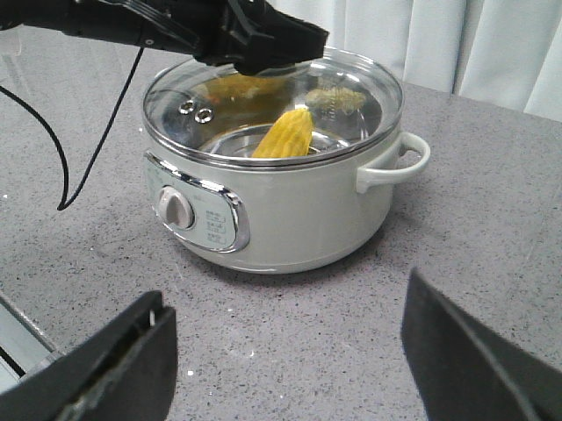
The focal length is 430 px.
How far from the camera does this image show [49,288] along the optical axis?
0.410 m

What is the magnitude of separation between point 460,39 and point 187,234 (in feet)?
1.718

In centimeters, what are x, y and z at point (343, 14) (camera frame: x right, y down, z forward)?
(11.1, -31.6, 73.9)

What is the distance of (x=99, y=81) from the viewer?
2.529 feet

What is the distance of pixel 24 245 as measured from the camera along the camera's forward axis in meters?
0.454

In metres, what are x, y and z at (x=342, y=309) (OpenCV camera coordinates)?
(0.057, 0.096, 0.383)

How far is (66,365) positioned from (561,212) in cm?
52.7

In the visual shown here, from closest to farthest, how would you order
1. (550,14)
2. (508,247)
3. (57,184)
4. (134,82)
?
(508,247) < (57,184) < (550,14) < (134,82)

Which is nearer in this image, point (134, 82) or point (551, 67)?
point (551, 67)

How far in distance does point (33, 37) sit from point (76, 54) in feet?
0.579

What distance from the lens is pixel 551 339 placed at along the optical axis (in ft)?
1.165

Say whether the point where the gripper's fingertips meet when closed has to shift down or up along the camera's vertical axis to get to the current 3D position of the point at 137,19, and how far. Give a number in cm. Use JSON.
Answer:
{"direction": "up", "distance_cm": 16.0}

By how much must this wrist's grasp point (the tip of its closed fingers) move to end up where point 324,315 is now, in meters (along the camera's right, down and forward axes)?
(0.037, 0.069, 0.262)

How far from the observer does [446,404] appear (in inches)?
3.55

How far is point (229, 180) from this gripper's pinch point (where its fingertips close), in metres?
0.219

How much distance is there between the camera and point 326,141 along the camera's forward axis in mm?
475

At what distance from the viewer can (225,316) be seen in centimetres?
38.0

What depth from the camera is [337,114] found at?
0.465 meters

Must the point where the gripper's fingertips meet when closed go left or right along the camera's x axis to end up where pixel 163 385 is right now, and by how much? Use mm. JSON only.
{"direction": "left", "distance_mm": 31}

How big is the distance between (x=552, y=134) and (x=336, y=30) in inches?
15.06

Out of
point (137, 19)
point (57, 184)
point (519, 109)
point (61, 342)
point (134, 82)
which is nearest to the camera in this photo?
point (137, 19)

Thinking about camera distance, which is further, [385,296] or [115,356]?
[385,296]

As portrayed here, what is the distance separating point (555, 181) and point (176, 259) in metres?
0.448

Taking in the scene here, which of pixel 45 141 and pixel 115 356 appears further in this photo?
pixel 45 141

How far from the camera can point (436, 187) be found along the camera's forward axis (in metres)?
0.516

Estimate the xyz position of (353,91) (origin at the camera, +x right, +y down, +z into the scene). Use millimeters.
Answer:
(78, -112, 447)

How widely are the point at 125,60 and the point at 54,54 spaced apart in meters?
0.155
